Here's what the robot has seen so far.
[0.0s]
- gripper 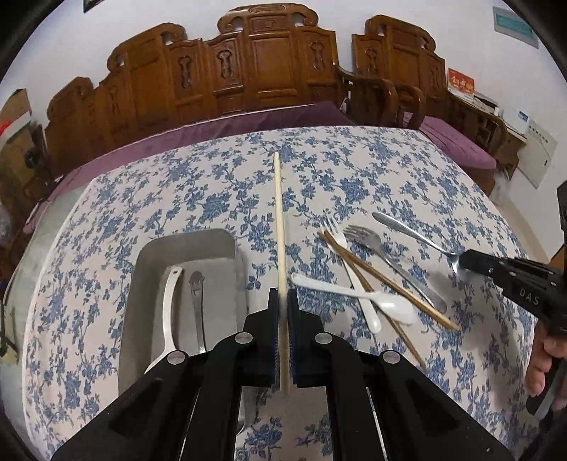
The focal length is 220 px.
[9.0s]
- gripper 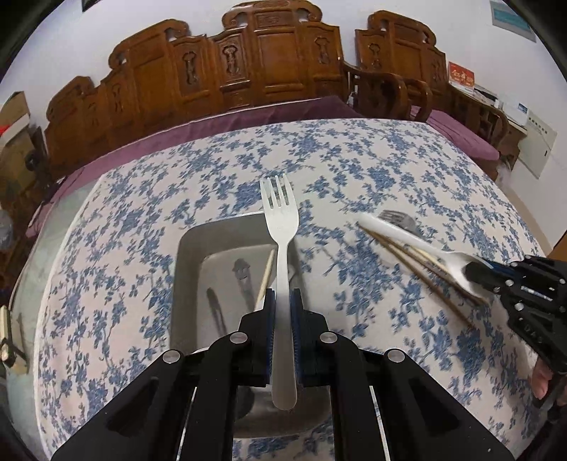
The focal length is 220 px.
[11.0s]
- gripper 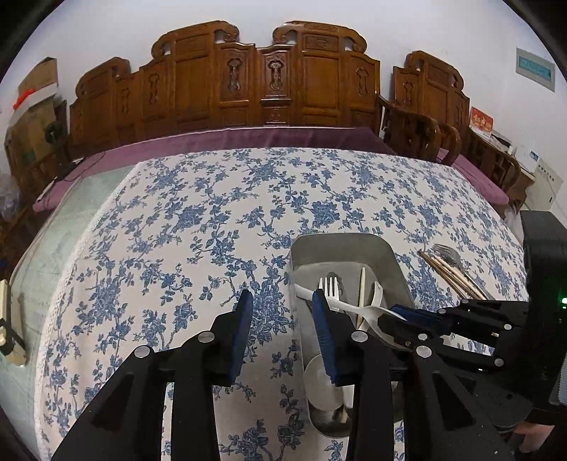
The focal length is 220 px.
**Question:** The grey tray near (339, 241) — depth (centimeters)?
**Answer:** 26.1 centimetres

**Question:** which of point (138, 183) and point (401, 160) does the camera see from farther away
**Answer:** point (401, 160)

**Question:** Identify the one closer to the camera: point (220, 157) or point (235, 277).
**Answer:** point (235, 277)

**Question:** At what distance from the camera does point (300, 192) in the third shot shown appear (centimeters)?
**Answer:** 40.5 centimetres

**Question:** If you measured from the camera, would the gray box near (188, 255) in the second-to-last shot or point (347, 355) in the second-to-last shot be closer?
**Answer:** point (347, 355) in the second-to-last shot

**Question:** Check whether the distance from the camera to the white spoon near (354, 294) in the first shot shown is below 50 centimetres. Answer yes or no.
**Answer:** yes

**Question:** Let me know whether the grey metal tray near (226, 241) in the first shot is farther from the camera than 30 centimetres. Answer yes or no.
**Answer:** no

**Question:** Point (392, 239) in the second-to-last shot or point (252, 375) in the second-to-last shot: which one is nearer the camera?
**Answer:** point (252, 375) in the second-to-last shot

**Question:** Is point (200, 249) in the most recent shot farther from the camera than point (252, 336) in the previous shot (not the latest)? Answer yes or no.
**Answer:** yes

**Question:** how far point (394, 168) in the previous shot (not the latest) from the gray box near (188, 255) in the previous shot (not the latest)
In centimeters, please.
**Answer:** 37.8 centimetres

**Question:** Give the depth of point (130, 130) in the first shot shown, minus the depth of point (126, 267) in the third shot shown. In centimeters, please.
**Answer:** 65.5 centimetres

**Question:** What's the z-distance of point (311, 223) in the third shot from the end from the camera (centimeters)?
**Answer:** 30.1 centimetres

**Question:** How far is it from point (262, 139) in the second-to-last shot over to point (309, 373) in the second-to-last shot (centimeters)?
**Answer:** 48.5 centimetres

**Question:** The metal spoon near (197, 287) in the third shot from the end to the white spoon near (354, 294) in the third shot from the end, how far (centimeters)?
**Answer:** 18.3 centimetres

